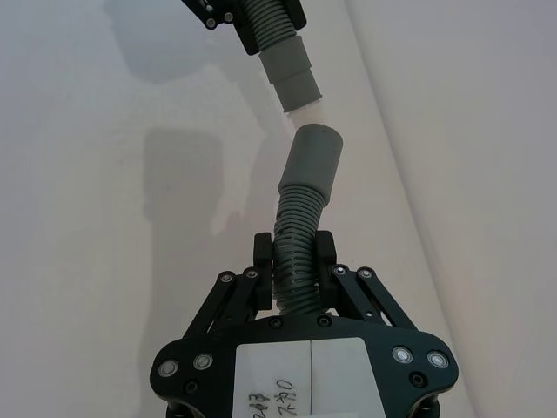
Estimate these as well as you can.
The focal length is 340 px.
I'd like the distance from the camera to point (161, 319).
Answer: 0.174 m.
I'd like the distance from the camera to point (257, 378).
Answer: 0.097 m.
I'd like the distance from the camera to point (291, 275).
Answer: 0.156 m.
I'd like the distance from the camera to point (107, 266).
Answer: 0.168 m.
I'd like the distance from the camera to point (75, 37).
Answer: 0.191 m.
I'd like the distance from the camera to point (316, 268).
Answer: 0.158 m.
